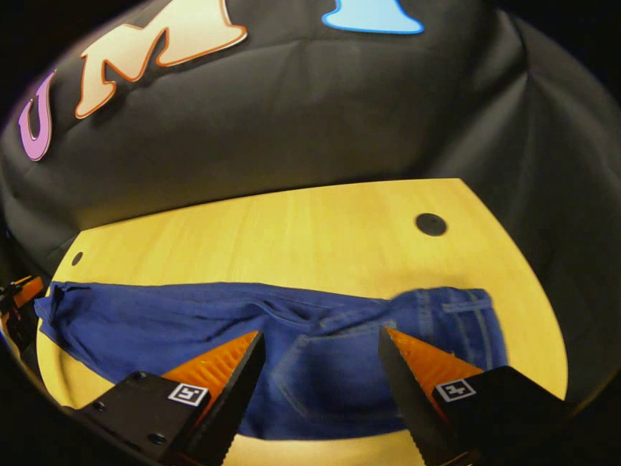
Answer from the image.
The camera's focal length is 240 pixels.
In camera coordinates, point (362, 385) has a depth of 17 centimetres.
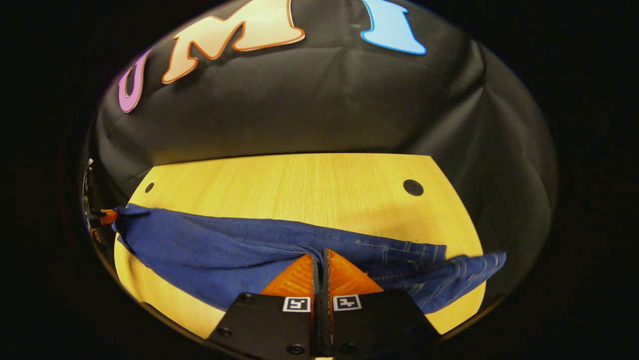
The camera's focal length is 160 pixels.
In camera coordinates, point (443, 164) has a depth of 51 centimetres.
